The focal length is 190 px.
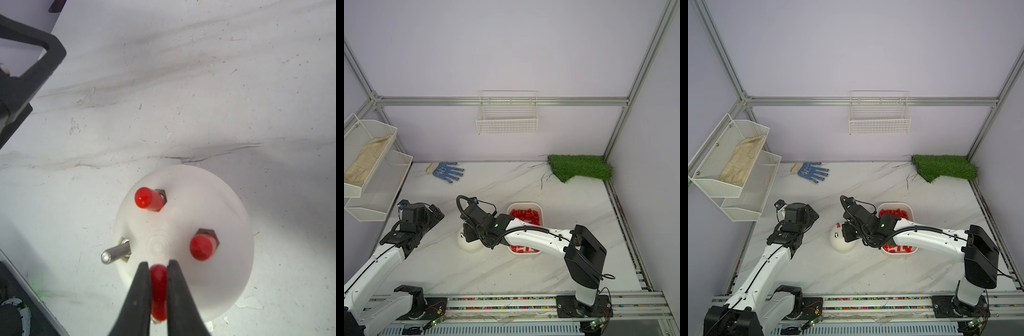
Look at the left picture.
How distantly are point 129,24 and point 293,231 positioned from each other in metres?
0.371

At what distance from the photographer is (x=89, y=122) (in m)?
0.308

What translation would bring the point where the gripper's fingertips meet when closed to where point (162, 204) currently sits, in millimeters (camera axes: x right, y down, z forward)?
(2, -27, 29)

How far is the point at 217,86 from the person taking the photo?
0.831 ft

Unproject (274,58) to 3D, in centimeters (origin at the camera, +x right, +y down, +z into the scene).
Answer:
(13.1, -12.5, 23.7)

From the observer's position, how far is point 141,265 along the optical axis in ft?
0.295

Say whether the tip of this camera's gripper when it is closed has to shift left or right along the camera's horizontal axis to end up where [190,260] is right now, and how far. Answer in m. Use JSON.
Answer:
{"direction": "right", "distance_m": 0.019}

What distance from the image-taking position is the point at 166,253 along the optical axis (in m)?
0.117

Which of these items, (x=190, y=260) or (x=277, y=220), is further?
(x=277, y=220)

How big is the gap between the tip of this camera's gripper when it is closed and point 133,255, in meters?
0.034

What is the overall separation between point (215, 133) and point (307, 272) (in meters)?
0.163

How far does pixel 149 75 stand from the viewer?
288 millimetres

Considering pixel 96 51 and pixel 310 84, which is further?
pixel 96 51

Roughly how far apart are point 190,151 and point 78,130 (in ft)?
0.647

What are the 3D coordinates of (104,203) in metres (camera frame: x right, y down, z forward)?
(-0.094, 0.049, 0.273)

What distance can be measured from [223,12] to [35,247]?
1.450 feet

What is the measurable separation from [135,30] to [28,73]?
267 mm

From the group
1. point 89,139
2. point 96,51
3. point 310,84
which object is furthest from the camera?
point 96,51

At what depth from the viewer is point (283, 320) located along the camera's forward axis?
0.192 meters

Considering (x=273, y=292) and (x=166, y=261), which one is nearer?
(x=166, y=261)

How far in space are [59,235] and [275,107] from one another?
344mm

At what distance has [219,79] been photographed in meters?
0.254

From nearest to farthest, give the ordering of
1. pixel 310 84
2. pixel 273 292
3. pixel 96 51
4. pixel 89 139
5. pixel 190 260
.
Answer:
pixel 190 260 < pixel 273 292 < pixel 310 84 < pixel 89 139 < pixel 96 51

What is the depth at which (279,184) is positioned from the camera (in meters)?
0.213

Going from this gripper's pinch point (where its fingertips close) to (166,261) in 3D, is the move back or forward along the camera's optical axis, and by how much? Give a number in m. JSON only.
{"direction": "forward", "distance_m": 0.020}

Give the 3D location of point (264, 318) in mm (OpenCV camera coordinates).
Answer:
(95, 139, 197)

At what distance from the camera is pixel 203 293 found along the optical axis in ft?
0.384
